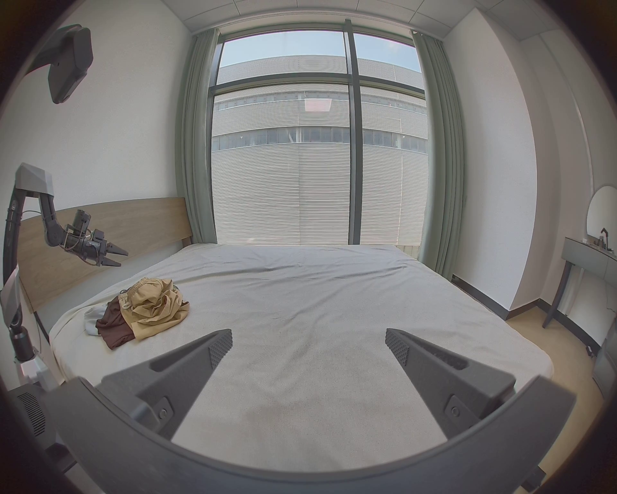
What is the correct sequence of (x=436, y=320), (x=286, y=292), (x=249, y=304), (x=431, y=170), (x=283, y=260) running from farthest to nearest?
(x=431, y=170), (x=283, y=260), (x=286, y=292), (x=249, y=304), (x=436, y=320)

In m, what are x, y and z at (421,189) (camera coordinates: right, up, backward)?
(1.111, 0.563, -1.381)

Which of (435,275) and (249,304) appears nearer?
(249,304)

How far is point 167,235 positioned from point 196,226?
1.025 ft

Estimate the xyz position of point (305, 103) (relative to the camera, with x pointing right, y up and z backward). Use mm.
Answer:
(-20, 1397, -1300)

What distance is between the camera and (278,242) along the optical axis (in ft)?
5.358

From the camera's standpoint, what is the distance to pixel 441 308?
52.2 centimetres

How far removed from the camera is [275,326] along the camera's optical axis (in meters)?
0.503

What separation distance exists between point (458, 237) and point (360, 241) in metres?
1.049

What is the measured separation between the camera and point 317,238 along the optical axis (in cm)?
163.4

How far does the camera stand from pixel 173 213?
122.4 cm

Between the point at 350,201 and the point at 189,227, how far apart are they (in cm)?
159.9

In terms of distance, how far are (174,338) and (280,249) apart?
39.16 inches

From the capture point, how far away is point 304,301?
0.641 metres

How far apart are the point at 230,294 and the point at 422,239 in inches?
65.48

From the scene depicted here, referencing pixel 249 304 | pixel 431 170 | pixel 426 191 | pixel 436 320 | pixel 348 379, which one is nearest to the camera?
pixel 348 379

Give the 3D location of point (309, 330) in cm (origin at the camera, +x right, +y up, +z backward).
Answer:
(0.6, -25.7, -48.6)

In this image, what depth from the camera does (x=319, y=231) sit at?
161.7 cm

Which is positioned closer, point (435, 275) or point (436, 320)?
point (436, 320)

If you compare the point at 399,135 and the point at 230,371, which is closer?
the point at 230,371

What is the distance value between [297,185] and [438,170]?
1332 mm

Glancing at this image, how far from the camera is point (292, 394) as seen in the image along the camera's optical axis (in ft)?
0.932

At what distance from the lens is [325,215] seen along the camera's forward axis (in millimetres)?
1579
